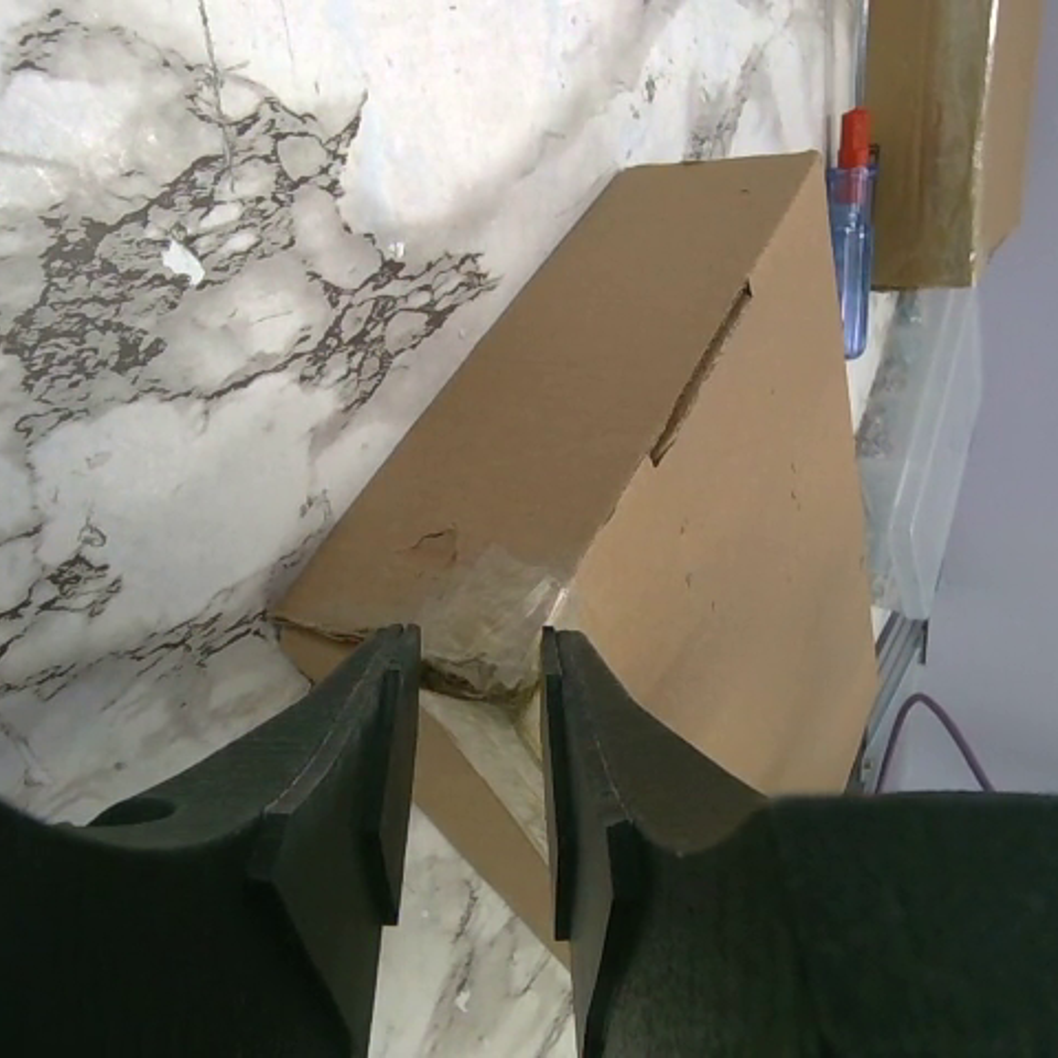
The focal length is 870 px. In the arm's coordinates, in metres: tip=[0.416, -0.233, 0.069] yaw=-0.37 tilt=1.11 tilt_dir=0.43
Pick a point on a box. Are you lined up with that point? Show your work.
Box: pixel (953, 65)
Spot straight below the gripper: (477, 649)
Gap right in the image ≈ 0.374 m
Gap up in the image ≈ 0.200 m
Image right, in the arm's axes = (cos(yaw), sin(yaw)) = (cos(-0.37), sin(-0.37)) = (0.932, -0.362)
Image up, in the arm's axes = (-sin(yaw), cos(yaw)) = (0.362, 0.932)
Move = gap right × image right + gap up × image up = 0.374 × (0.932, -0.362) + 0.200 × (0.362, 0.932) = (0.421, 0.051) m
New position = tip + move = (0.416, -0.233) + (0.421, 0.051) = (0.837, -0.182) m
Length of the move = √(0.421² + 0.051²) = 0.424 m
Lined up (within 0.02 m)? 0.424 ≥ 0.02, so no
